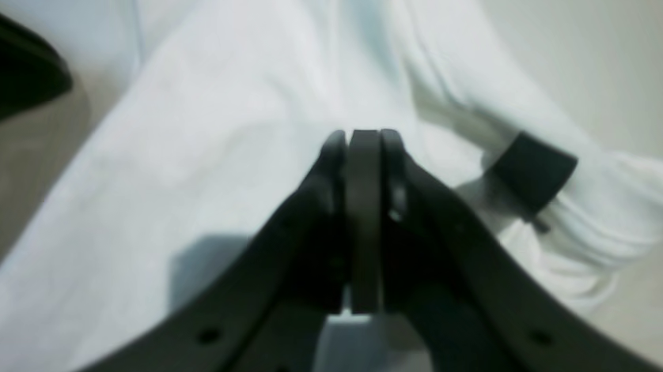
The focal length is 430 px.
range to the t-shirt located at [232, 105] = 5.7 inches.
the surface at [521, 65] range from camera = 6.3 inches.
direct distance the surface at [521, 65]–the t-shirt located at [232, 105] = 4.3 inches.
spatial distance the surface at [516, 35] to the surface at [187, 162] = 5.1 inches.
